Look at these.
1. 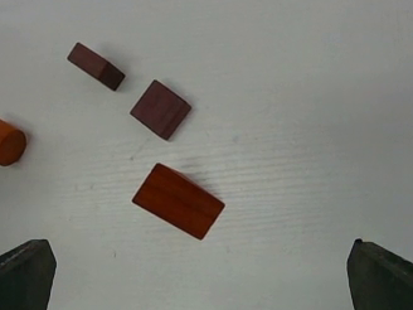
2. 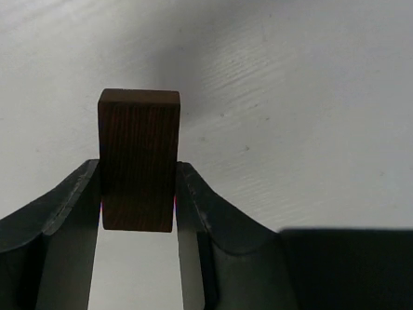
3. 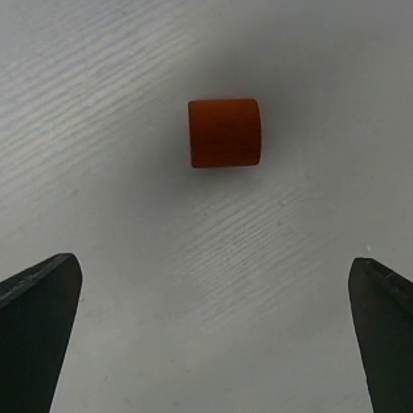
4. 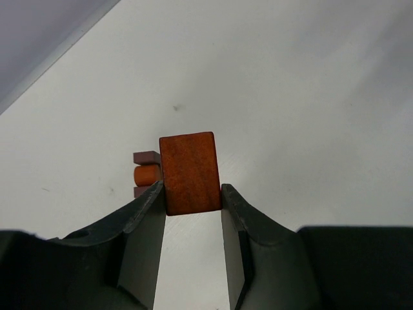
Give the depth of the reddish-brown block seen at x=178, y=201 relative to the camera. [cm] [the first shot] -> The reddish-brown block seen at x=178, y=201 sits about 31.4 centimeters away.
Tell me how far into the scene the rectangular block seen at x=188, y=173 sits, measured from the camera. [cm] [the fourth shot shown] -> Around 13.8 centimeters.
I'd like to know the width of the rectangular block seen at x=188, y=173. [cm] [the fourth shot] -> Best guess: 3.0 centimeters.
